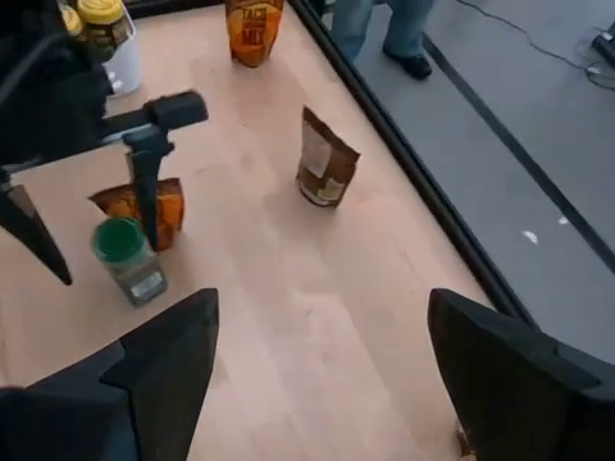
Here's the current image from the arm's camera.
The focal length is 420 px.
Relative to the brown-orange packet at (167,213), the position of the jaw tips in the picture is lower.
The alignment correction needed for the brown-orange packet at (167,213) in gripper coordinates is 128 mm to the left and 76 mm down.
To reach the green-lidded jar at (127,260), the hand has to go left.
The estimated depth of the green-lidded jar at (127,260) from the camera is 341 mm.
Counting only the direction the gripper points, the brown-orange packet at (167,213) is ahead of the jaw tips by 308 mm.
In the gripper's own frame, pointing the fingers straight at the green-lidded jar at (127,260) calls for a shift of 138 mm to the left and 86 mm down.
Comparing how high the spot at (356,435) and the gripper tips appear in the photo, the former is lower.
